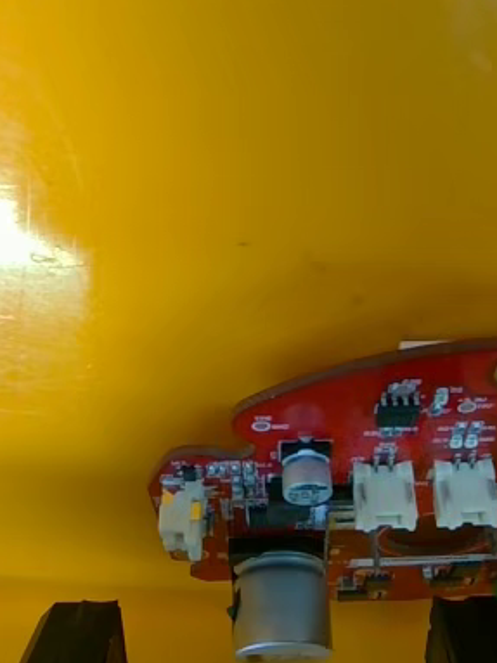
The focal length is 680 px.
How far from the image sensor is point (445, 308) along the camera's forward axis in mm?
89

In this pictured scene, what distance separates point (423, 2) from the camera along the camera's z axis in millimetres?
62

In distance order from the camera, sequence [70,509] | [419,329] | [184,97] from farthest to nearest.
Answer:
[70,509], [419,329], [184,97]

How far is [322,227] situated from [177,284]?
20 millimetres

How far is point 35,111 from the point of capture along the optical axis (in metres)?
0.07

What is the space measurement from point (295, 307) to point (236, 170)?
21 millimetres

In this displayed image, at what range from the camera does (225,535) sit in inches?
4.45

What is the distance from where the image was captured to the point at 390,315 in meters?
0.09

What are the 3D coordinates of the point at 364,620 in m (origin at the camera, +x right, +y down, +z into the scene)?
(0.024, 0.060, 0.143)

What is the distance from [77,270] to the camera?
0.08 metres

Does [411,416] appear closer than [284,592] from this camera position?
Yes

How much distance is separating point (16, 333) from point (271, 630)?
0.196ft

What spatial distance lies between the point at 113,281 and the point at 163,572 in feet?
0.23

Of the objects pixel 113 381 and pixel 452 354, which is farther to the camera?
pixel 113 381

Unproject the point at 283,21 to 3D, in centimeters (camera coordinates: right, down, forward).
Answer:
(0.3, -3.0, 6.4)

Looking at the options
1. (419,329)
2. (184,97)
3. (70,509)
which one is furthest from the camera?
(70,509)

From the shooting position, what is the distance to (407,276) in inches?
3.35

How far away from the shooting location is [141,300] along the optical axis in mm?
87

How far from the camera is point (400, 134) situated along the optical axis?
72 mm

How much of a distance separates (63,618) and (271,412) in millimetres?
46

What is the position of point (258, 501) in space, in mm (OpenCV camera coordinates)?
(2, 25, 103)

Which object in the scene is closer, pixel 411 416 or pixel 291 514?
pixel 411 416

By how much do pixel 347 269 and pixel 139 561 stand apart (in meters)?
0.08
